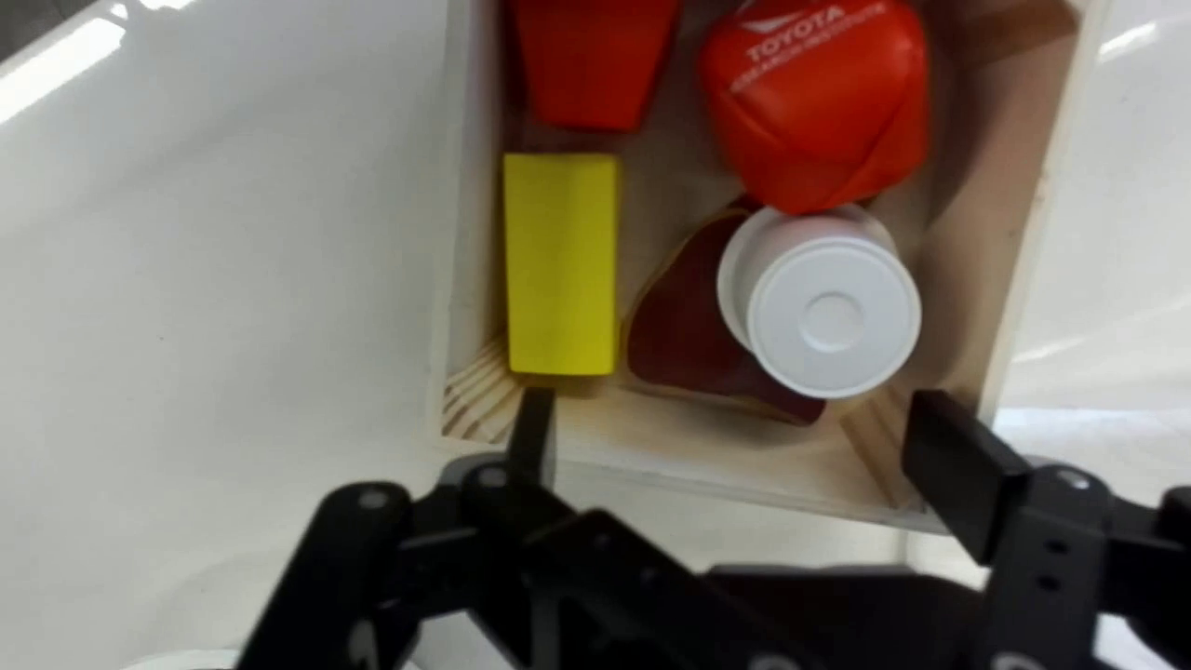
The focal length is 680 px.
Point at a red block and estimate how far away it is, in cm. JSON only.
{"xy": [595, 61], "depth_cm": 16.0}
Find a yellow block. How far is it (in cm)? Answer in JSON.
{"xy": [560, 265], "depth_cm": 17.8}
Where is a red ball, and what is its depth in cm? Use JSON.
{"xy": [820, 110], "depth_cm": 14.9}
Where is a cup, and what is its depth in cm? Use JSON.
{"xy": [834, 320], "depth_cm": 15.0}
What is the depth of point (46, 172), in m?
0.234
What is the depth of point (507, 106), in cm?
18.0
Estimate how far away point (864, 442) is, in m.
0.189
